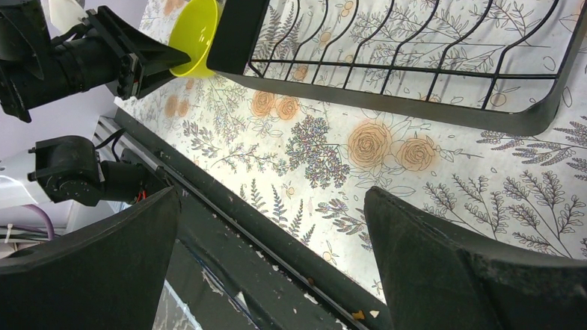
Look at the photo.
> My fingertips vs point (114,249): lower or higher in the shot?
higher
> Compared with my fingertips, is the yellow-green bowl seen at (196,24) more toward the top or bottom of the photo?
top
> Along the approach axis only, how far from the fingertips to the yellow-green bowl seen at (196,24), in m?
0.328 m
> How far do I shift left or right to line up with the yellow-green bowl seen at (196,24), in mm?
left 102 mm
